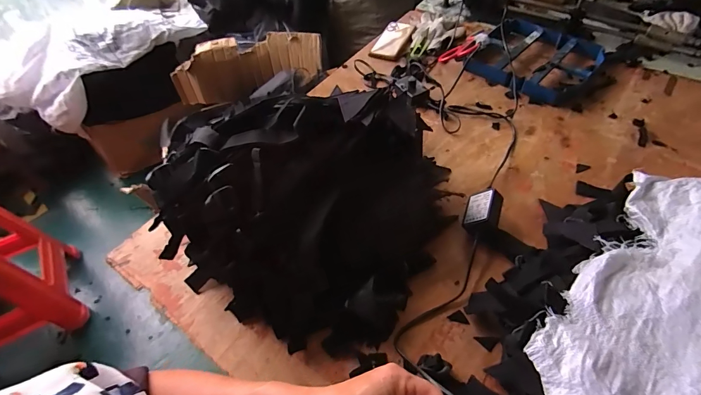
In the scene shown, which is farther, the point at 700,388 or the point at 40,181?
the point at 40,181

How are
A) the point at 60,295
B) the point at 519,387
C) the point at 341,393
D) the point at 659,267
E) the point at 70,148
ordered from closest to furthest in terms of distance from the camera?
the point at 341,393 < the point at 519,387 < the point at 659,267 < the point at 60,295 < the point at 70,148

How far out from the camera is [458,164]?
0.669 meters

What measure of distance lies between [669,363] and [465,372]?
0.199m

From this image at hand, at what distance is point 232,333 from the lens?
0.496 m

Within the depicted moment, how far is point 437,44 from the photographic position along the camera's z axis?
0.889m

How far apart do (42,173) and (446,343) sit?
1769 mm

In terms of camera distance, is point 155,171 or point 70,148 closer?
point 155,171

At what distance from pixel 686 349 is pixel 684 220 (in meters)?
0.211

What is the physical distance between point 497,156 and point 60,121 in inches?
59.69

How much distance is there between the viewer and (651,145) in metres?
0.666

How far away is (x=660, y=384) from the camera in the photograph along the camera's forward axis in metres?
0.327

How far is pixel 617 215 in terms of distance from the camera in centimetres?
52.6

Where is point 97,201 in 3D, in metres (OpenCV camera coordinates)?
(-1.076, 0.018, 1.564)

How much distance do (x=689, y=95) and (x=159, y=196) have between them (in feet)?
3.279

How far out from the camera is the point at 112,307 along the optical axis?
4.096ft

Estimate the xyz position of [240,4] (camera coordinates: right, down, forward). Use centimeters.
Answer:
(-43.3, -76.0, 145.0)

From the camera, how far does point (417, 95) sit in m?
0.765

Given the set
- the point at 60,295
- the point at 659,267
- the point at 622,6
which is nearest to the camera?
the point at 659,267

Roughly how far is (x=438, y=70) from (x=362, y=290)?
0.586 m

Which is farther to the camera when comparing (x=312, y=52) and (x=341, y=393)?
(x=312, y=52)

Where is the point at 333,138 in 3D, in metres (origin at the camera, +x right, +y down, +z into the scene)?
(-0.024, -0.079, 0.496)

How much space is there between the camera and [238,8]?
4.765 ft
